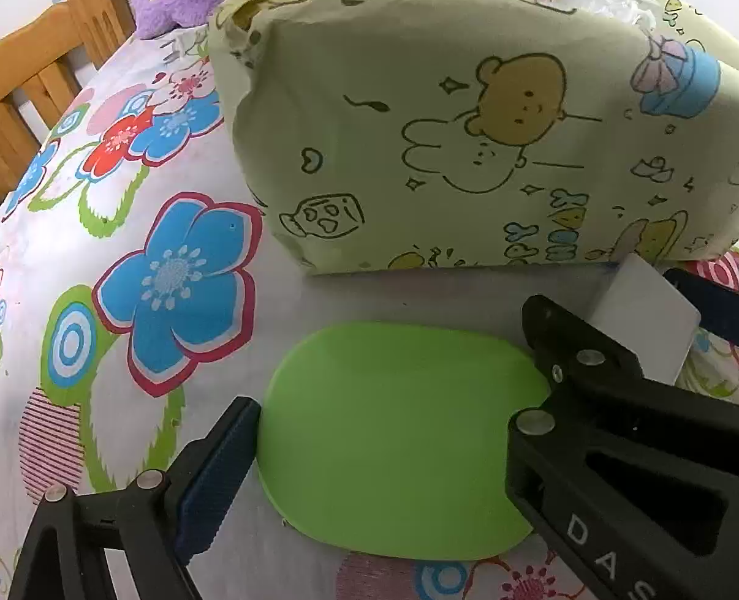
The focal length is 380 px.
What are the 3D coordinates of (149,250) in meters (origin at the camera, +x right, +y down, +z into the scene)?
(-0.104, -0.023, 0.154)

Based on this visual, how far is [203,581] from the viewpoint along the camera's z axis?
0.304 feet

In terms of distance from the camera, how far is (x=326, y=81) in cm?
6.1

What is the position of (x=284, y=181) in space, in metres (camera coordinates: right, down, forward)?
(-0.021, -0.029, 0.088)

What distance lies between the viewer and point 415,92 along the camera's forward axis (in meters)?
0.064

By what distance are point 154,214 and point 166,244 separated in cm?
2.5

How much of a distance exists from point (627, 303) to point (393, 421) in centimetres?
8.4

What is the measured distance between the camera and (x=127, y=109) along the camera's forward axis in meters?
0.222

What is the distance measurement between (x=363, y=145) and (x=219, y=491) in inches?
3.54

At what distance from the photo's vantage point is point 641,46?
4.7 centimetres

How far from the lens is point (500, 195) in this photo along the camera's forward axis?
0.093 meters

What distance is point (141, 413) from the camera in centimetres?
12.1

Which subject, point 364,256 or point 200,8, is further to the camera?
point 200,8

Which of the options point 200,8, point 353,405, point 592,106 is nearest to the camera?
point 592,106

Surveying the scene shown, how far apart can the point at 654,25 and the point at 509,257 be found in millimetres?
169

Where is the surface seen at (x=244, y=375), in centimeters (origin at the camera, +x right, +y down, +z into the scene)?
(-4.4, 2.6, 12.6)

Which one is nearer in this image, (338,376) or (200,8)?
(338,376)

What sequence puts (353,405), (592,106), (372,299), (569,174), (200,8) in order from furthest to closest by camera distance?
(200,8) > (372,299) > (353,405) > (569,174) > (592,106)

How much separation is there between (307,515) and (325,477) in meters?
0.013

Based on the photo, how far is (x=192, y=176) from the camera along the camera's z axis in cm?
17.4

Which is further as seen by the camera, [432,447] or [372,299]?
[372,299]

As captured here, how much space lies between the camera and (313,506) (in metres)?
0.096
